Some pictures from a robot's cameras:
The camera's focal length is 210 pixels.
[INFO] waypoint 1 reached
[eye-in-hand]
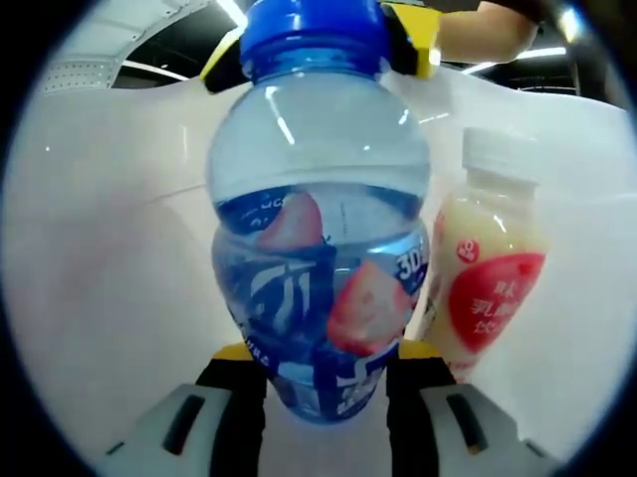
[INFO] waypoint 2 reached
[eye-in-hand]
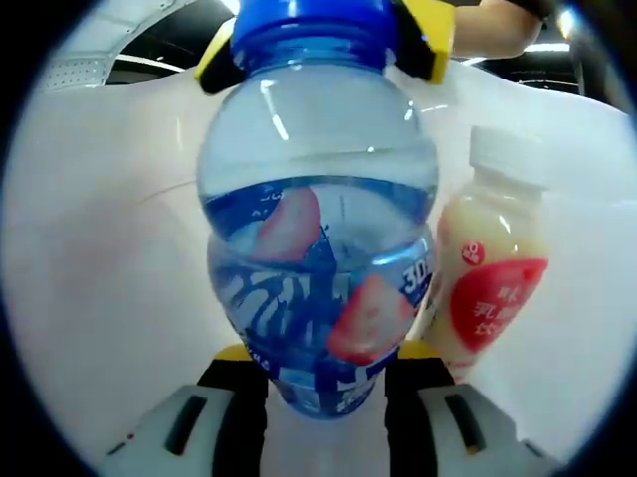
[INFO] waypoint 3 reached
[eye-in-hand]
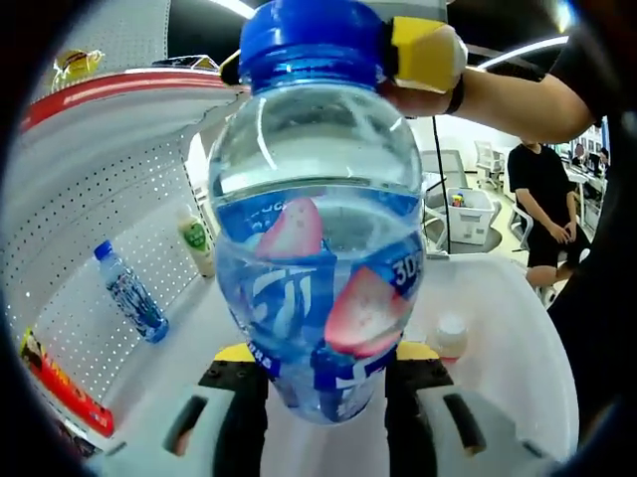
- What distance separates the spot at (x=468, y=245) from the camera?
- Roughly 102 cm.
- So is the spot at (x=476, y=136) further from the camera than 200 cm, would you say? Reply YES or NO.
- YES.
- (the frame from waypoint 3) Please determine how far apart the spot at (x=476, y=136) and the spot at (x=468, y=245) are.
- Roughly 371 cm.
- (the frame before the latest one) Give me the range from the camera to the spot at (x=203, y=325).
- Roughly 12 cm.
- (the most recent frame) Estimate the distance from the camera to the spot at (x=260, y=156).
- Roughly 5 cm.
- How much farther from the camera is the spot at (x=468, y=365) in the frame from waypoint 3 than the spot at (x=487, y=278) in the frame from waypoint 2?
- 16 cm.
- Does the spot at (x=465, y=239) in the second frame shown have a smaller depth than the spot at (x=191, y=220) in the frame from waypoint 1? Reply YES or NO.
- YES.
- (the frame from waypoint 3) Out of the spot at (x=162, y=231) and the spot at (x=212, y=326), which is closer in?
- The spot at (x=212, y=326).
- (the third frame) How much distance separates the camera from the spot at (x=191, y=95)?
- Roughly 20 cm.
